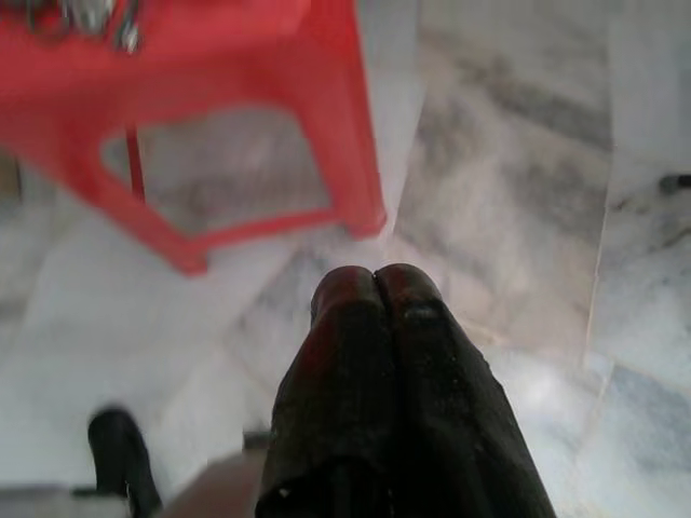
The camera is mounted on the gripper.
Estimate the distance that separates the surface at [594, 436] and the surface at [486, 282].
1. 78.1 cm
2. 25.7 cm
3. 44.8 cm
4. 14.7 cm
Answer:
2. 25.7 cm
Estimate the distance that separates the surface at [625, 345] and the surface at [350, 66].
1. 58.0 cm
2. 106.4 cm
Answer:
1. 58.0 cm
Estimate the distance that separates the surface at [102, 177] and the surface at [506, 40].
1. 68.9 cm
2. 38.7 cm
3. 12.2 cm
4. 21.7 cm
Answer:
1. 68.9 cm
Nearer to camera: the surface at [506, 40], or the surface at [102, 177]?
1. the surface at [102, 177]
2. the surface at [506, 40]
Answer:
1. the surface at [102, 177]
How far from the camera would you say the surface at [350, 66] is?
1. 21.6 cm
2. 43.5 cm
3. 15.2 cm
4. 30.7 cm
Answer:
4. 30.7 cm
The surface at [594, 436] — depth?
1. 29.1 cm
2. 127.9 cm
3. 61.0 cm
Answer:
3. 61.0 cm
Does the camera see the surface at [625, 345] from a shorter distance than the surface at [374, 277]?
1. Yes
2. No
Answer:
2. No
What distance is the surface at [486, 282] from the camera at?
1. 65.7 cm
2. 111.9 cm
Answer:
1. 65.7 cm
